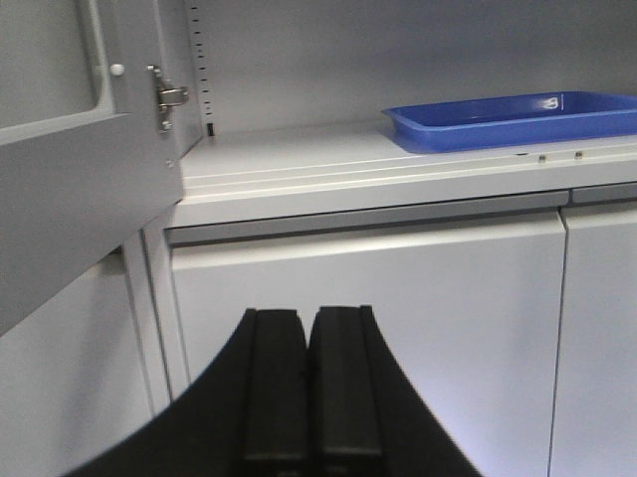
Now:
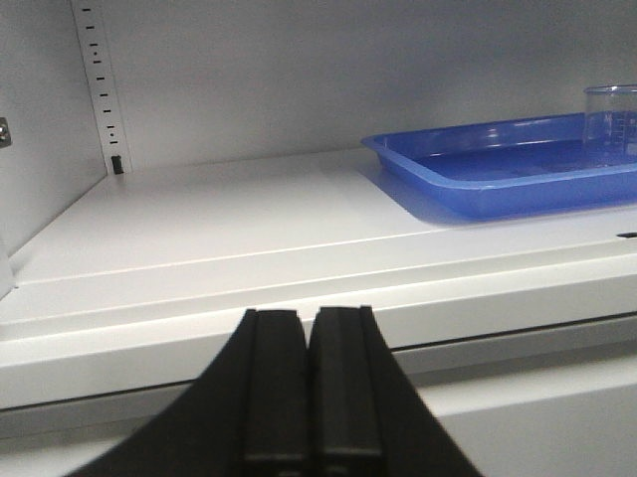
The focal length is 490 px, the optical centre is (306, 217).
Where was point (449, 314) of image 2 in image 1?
[412, 188]
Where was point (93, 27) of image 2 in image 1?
[199, 32]
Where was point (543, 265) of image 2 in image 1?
[468, 168]
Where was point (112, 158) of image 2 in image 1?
[208, 124]
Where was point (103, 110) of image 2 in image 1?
[202, 91]
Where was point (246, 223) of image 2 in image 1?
[304, 155]
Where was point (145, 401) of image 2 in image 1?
[260, 226]
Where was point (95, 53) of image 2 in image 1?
[199, 50]
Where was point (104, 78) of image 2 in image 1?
[204, 68]
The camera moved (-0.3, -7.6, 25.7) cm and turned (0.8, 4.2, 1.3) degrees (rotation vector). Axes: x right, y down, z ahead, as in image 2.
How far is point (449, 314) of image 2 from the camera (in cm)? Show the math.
Same point in image 1: (412, 188)
Lens distortion: small
Without the rotation = (412, 188) rotated by (-0.8, -4.2, -1.3) degrees = (374, 193)
Parallax in y = 193 - 314 = -121 px
Pixels from centre = 193 - 217 = -24 px
Depth = (focal length * move down - pixels from centre * move ahead) / parallax = (490 * (-7.6) - (-24) * 25.7) / (-121) = (-3724 - (-616.8)) / (-121) = -3107.2 / (-121) = 25.7 cm
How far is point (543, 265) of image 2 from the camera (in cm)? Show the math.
Same point in image 1: (468, 168)
Lens distortion: small
Without the rotation = (468, 168) rotated by (-0.8, -4.2, -1.3) degrees = (428, 173)
Parallax in x = 428 - 543 = -115 px
Pixels from centre = 428 - 306 = 122 px
Depth = (focal length * move right - pixels from centre * move ahead) / parallax = (490 * (-0.3) - 122 * 25.7) / (-115) = (-147 - 3135.4) / (-115) = -3282.4 / (-115) = 28.5 cm
